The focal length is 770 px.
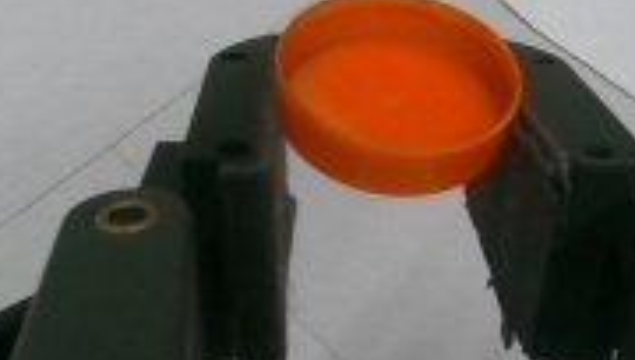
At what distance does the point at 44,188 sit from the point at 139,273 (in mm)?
103

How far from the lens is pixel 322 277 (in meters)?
0.155

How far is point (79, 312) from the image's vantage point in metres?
0.065

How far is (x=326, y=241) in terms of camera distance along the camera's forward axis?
0.159 metres

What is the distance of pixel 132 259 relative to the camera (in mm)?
71

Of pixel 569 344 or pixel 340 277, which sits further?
pixel 340 277

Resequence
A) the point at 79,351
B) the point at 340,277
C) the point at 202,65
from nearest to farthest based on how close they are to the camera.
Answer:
the point at 79,351 → the point at 340,277 → the point at 202,65

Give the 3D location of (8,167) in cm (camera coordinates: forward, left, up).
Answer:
(16.6, 6.7, 0.3)

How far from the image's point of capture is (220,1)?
19.6 cm

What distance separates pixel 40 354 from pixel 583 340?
0.201 feet

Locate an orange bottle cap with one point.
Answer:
(393, 90)

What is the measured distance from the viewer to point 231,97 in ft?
0.309

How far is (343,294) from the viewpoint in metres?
0.153

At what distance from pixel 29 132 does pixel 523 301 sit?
0.400 ft

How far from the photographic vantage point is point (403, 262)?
15.7cm

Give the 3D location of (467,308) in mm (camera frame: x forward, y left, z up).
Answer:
(152, -30, -26)

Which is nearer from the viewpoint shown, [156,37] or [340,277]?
[340,277]
